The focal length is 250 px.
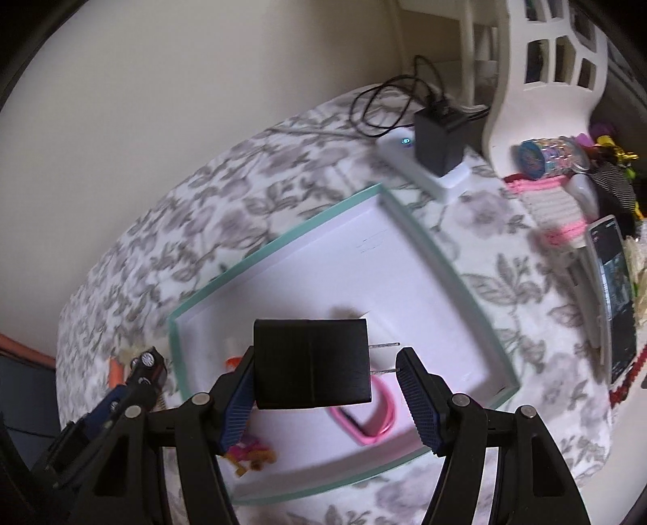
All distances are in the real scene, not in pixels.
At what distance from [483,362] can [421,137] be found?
216mm

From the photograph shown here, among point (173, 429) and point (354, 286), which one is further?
point (354, 286)

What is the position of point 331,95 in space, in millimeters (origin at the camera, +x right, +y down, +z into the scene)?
(7, -390, 405)

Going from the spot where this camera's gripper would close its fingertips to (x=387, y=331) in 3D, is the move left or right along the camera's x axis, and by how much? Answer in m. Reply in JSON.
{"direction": "right", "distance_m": 0.052}

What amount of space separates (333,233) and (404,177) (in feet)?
0.373

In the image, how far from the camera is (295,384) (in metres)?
0.098

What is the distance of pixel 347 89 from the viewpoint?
0.400 meters

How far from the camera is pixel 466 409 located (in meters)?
0.066

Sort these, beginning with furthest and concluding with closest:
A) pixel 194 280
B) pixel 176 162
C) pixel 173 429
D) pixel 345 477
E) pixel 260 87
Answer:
pixel 176 162, pixel 260 87, pixel 194 280, pixel 345 477, pixel 173 429

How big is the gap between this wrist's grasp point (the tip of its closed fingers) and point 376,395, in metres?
0.097

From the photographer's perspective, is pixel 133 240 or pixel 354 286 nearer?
pixel 354 286

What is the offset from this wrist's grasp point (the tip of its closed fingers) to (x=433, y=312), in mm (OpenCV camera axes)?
(93, -11, 78)

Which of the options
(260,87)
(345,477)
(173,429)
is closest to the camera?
(173,429)

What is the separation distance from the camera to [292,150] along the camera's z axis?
0.342 meters

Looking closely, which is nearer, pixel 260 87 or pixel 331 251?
pixel 331 251

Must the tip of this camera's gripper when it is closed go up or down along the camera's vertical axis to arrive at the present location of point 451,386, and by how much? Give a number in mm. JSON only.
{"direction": "down", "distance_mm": 50}

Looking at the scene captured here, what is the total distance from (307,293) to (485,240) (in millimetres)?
193

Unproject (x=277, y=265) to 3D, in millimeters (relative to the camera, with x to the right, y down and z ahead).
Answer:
(-56, -21, 270)

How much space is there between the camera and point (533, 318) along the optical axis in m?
0.175

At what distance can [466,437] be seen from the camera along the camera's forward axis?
2.12 inches

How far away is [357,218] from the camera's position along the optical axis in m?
0.263

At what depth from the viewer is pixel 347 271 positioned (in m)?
0.245

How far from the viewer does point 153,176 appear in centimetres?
39.9

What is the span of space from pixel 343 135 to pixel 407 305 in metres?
0.269

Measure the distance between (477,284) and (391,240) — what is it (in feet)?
0.318

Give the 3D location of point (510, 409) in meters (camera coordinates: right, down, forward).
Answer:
(0.162, 0.110, 0.155)

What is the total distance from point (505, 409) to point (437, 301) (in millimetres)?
123
